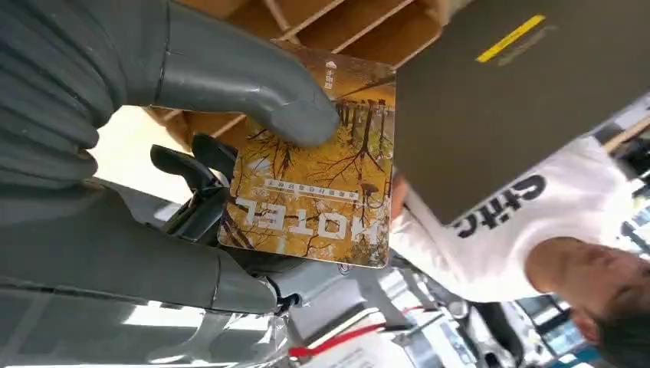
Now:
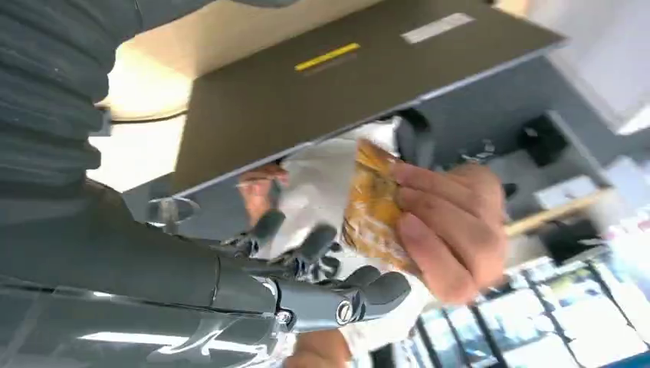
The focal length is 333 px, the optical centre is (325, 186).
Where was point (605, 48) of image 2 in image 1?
out of view
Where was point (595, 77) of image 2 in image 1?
out of view
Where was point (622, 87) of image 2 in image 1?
out of view
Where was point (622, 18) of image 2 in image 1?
out of view
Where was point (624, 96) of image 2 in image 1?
out of view
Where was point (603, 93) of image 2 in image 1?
out of view
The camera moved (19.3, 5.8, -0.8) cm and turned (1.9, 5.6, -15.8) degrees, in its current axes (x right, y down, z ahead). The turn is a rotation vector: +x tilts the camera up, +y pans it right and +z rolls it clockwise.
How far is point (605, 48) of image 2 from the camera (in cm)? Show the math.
Same point in image 1: out of view, so can't triangulate
Depth by eye ≈ 44.7 cm
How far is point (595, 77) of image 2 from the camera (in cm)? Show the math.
Same point in image 1: out of view, so can't triangulate
Depth by eye ≈ 46.7 cm
